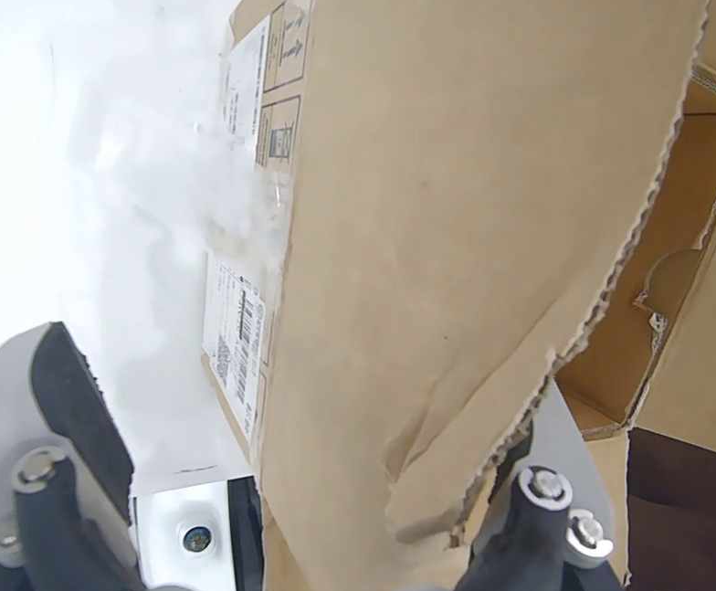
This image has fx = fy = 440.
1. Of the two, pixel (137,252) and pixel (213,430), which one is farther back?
pixel (213,430)
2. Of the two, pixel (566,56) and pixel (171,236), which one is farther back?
pixel (171,236)
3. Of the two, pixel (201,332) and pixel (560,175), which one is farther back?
pixel (201,332)
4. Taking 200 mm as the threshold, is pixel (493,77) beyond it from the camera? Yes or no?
no
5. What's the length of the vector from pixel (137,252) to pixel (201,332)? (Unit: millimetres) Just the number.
75
